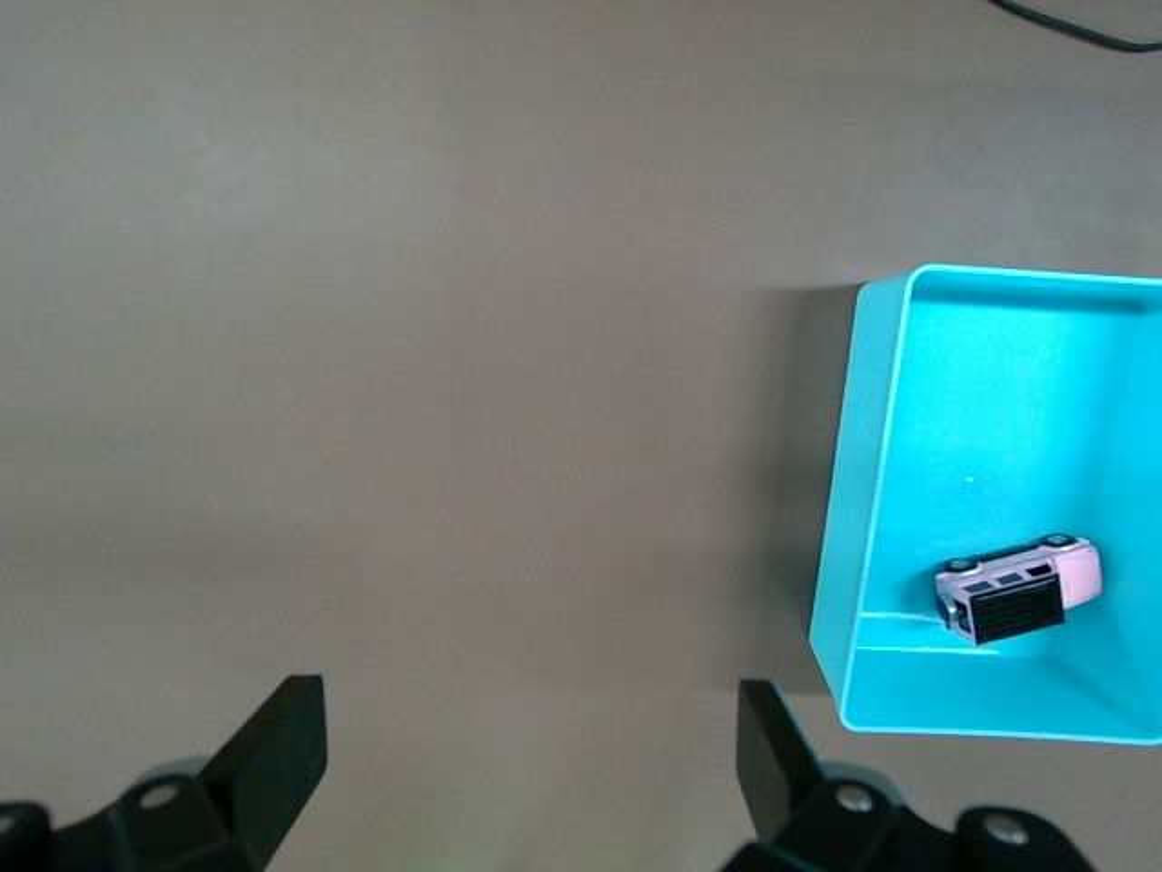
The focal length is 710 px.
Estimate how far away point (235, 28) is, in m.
0.473
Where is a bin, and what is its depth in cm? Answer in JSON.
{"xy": [872, 473], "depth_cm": 44.5}
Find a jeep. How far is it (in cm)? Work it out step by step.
Location: (1021, 587)
Opposite edges: (939, 610), (1101, 569)
Size in pixels = √((1101 - 939)² + (610 - 569)²) = 167 px
Real size ≈ 13.1 cm
Distance = focal length · real size / size in pixels = 710 · 13.1 / 167 = 55.7 cm
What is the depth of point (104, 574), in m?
0.558
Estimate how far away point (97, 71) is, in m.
0.477
